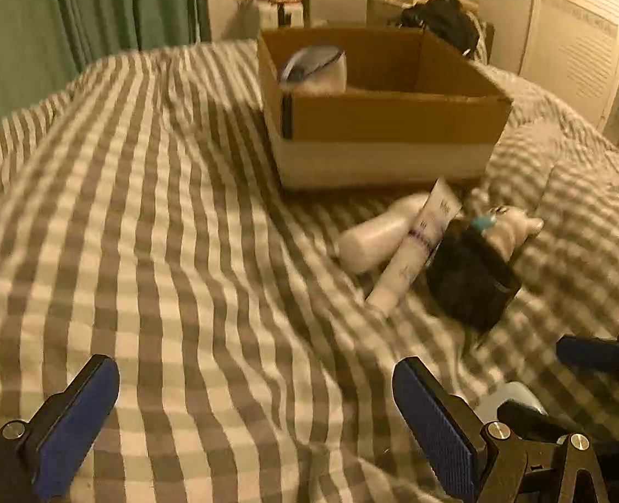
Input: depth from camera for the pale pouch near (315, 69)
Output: 218 millimetres.
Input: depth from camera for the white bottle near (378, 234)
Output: 238 millimetres.
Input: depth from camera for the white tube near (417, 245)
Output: 231 millimetres.
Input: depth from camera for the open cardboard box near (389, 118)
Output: 237 millimetres.
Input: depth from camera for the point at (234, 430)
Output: 108 millimetres.
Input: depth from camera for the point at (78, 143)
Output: 177 millimetres.
